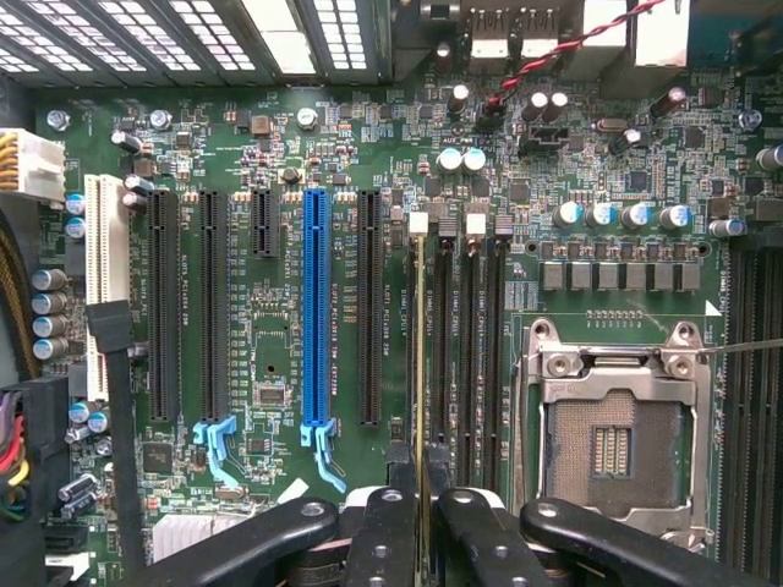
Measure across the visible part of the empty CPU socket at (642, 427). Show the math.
Real size: about 6.6 cm
Edges: (542, 424), (708, 430)
Size in the image = sqrt((708 - 542)^2 + (430 - 424)^2) = 166 px
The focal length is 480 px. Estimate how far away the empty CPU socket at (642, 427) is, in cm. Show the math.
Depth = focal length * real size / size in the image = 480 * 6.6 / 166 = 19.1 cm
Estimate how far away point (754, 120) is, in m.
0.182
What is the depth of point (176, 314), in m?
0.192
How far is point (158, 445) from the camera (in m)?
0.196
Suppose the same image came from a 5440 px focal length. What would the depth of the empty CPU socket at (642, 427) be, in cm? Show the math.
Depth = focal length * real size / size in the image = 5440 * 6.6 / 166 = 216.3 cm
